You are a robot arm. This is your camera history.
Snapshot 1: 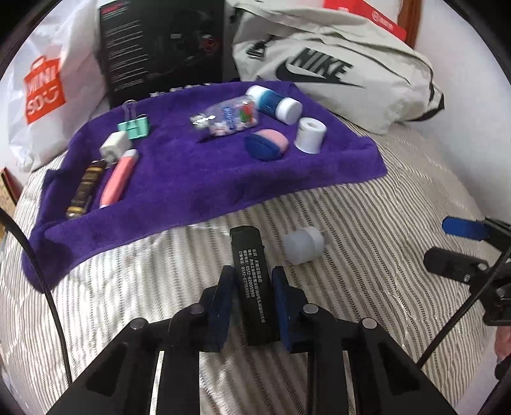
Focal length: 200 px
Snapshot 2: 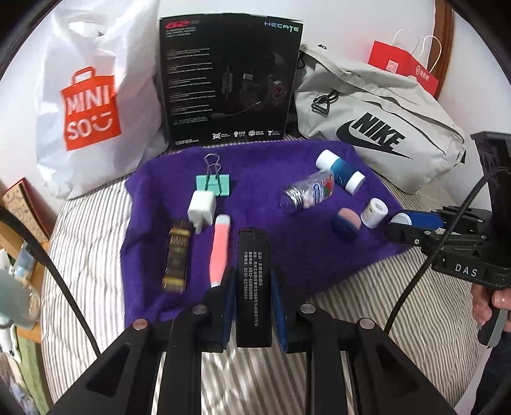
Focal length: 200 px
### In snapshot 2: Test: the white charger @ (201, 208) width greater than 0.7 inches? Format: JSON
{"result": true}

